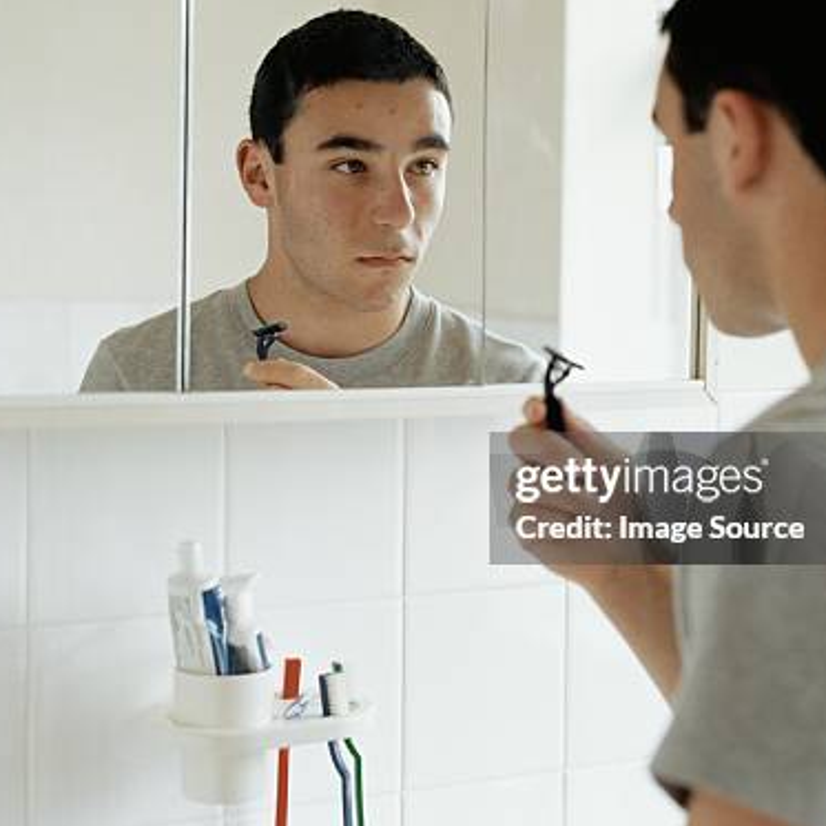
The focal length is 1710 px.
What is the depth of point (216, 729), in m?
1.30
